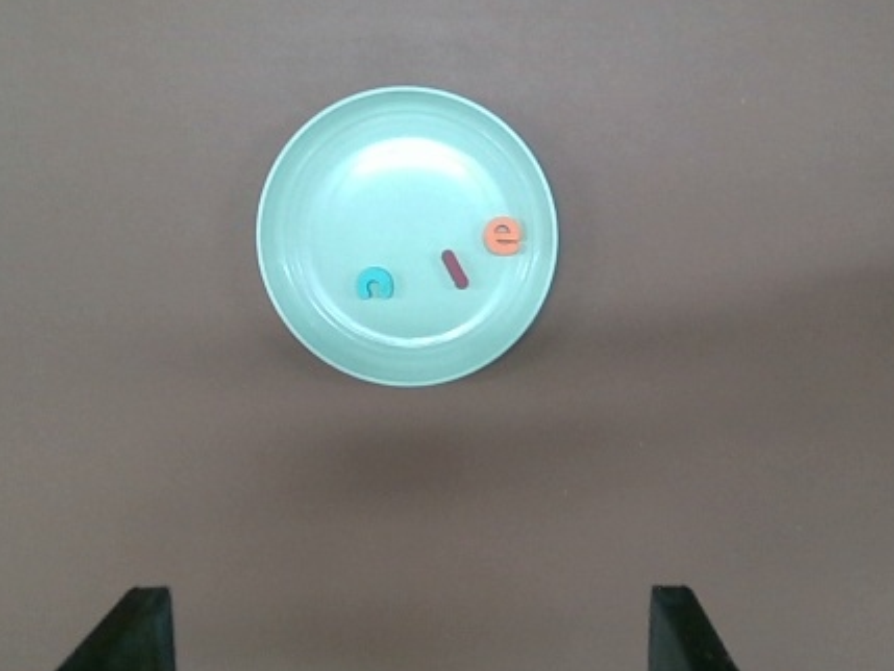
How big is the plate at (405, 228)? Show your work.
Real size ≈ 19.7 cm
Edges: (257, 236), (557, 236)
Size in the image = 557 - 257 = 300 px
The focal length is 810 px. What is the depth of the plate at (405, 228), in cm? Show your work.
Distance = focal length · real size / size in the image = 810 · 19.7 / 300 = 53.2 cm
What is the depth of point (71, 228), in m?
0.552
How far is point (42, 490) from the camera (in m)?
0.581
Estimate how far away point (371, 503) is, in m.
0.584
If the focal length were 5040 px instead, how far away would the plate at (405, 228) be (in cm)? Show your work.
Distance = focal length · real size / size in the image = 5040 · 19.7 / 300 = 331.0 cm
